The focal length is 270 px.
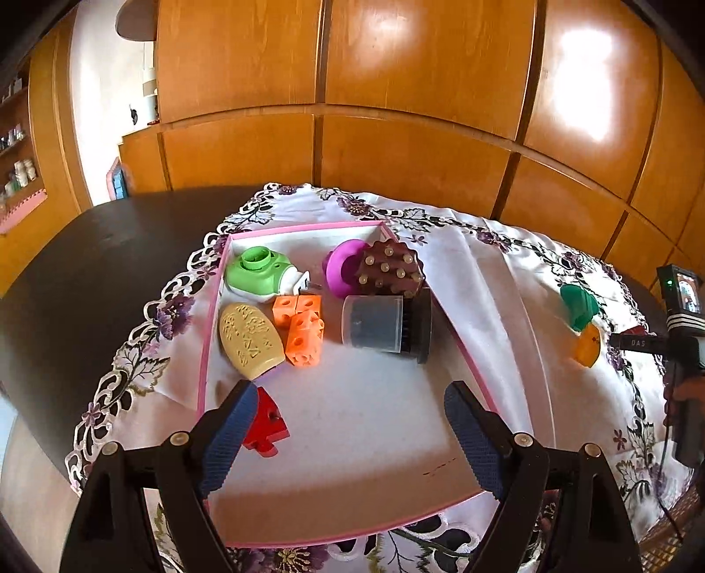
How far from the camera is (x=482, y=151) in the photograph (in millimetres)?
398

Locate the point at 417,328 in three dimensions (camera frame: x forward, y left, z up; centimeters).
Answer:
(17.9, -4.6, -1.3)

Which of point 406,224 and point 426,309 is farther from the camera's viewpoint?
point 406,224

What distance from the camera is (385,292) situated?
227 millimetres

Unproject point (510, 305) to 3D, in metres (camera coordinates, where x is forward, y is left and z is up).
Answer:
(0.276, -0.186, 0.003)

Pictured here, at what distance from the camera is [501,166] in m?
0.410

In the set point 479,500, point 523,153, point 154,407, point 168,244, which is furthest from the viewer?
point 523,153

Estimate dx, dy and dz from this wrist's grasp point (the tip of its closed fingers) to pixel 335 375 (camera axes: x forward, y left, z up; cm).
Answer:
(6.6, 1.0, -1.5)

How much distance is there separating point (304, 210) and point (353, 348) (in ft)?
0.837

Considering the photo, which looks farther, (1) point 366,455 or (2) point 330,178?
(2) point 330,178

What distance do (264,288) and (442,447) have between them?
187 mm

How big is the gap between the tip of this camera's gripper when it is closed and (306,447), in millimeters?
67

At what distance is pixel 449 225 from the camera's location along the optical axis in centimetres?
39.4

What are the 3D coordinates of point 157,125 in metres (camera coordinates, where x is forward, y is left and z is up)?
(0.396, 0.446, 0.423)

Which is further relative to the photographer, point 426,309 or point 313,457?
point 426,309

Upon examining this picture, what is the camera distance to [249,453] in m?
0.149

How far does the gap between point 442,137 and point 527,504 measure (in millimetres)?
515

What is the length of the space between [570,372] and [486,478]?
0.250 metres

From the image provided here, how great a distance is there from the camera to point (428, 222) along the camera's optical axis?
39.3cm

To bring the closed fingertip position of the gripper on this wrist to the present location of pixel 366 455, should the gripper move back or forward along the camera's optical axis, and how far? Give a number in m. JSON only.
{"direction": "forward", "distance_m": 0.025}

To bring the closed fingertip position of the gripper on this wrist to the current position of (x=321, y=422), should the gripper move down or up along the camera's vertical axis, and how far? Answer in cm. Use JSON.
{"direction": "down", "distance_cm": 4.2}

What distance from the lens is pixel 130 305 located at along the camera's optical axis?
23.7 centimetres

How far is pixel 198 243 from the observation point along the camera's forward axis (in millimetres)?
322

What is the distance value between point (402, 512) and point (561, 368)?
224 millimetres

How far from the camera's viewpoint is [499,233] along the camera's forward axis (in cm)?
40.6

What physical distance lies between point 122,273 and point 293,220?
0.262 metres

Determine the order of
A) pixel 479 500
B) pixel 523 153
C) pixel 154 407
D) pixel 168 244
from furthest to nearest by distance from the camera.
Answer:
pixel 523 153 → pixel 168 244 → pixel 154 407 → pixel 479 500
